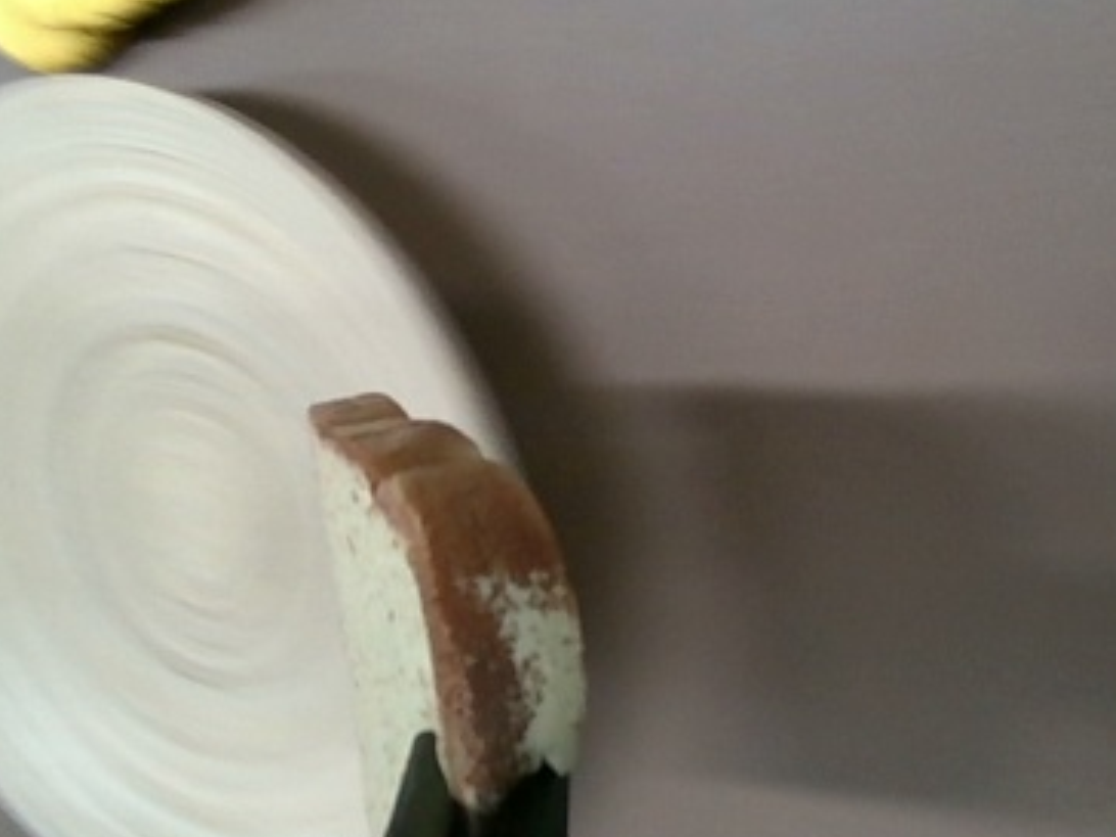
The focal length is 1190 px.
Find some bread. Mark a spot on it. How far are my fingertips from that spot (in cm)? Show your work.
Where the fingertips would meet: pixel (497, 805), depth ≈ 16.4 cm
Bread: pixel (452, 599), depth ≈ 14.0 cm
Forward = object depth − fingertip depth = 14.0 − 16.4 = -2.4 cm
Right of the fingertips ≈ -0.4 cm
Down from the fingertips ≈ -3.3 cm
Straight-line distance = √(forward² + right² + down²) = √((-2.4)² + (-0.4)² + (-3.3)²) = 4.1 cm
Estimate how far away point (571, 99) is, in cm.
32.7
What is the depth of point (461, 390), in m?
0.321
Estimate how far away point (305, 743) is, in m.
0.402
